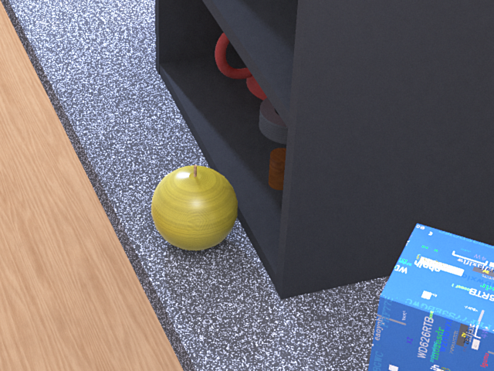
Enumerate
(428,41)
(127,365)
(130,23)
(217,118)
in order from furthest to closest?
(127,365) → (130,23) → (217,118) → (428,41)

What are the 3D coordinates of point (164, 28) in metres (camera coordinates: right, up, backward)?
(-0.082, 0.154, -1.047)

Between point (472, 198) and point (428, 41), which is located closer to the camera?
point (428, 41)

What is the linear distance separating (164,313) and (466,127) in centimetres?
26.8

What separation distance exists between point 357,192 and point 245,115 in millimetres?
244

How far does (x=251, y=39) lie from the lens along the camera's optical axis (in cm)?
81.3

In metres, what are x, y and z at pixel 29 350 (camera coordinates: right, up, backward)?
(-0.396, -0.301, -1.943)

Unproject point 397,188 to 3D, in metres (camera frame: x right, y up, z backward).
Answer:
(0.113, -0.002, -0.794)

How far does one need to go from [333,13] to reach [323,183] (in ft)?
0.452

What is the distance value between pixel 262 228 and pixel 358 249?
0.298 ft

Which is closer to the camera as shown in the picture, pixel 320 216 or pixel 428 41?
pixel 428 41

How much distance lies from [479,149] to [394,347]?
275mm

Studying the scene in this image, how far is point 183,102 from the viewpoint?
3.330ft

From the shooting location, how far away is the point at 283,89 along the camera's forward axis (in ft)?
2.488

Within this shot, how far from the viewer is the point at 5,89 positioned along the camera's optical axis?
263.4 cm

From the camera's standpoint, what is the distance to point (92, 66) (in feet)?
3.559

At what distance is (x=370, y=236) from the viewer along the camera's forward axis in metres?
0.815

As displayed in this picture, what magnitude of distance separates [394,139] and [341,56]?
0.299ft

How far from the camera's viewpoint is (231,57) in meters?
1.085

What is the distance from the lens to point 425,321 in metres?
0.549

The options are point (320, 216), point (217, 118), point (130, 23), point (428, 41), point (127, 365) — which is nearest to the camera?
point (428, 41)

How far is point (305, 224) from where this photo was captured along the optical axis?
78.4cm
